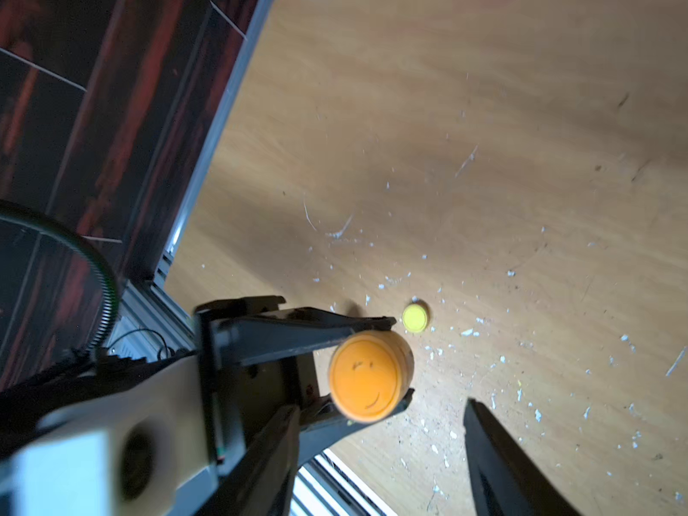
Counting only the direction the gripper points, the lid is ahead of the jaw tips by twenty-three millimetres.
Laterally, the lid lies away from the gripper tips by two millimetres to the left.
